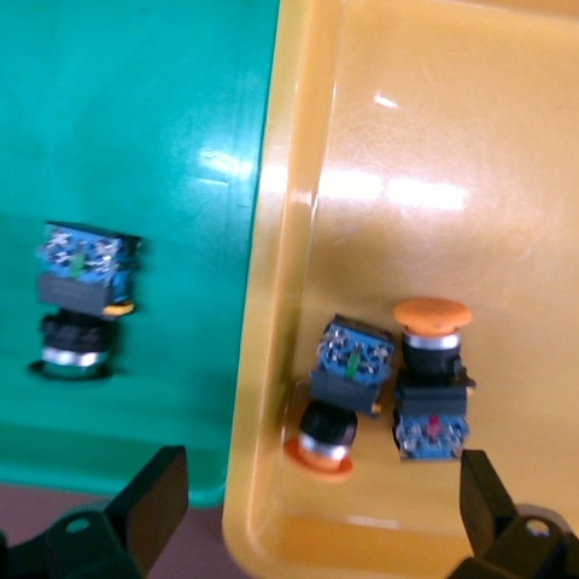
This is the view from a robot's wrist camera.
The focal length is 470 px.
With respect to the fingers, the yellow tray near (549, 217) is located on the right.
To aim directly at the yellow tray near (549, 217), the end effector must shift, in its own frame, up.
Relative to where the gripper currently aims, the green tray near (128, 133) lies 10 cm left and 13 cm up.
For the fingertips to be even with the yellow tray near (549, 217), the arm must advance 9 cm.
